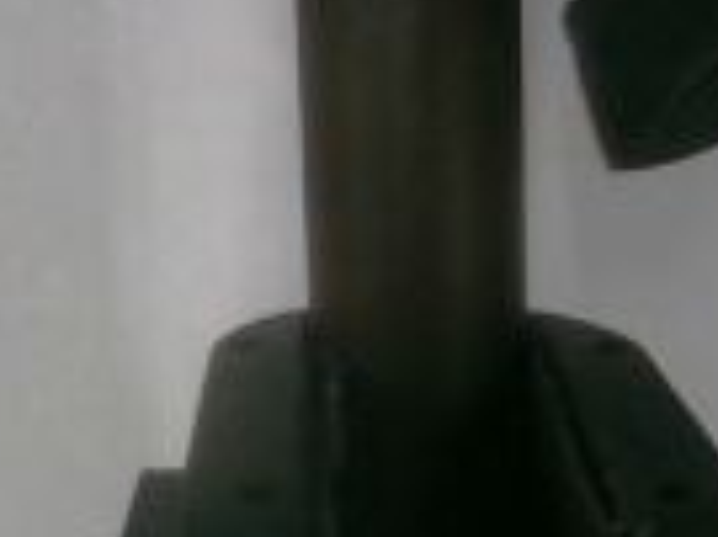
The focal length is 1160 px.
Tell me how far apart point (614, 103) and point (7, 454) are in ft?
0.330

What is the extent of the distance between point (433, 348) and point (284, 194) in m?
0.089

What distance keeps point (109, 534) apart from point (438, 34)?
0.115 m

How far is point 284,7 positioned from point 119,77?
25 mm

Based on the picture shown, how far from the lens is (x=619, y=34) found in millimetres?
122

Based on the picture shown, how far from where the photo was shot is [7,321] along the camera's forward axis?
164 mm

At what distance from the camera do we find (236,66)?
0.539 feet

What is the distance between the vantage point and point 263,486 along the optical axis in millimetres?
72

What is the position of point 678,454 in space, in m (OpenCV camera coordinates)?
(0.021, 0.012, 0.077)

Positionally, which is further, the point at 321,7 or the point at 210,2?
the point at 210,2

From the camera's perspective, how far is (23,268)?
164 millimetres

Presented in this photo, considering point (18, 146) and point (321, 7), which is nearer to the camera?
point (321, 7)

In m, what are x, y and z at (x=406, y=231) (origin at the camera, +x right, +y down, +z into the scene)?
(0.003, -0.002, 0.080)

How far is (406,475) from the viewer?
82mm

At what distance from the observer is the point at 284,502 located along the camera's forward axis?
0.070 metres

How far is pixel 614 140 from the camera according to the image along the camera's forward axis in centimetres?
12.0

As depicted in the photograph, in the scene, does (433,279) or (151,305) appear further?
(151,305)

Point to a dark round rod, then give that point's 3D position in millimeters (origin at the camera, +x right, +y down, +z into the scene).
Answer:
(406,50), at (3, -15, 79)
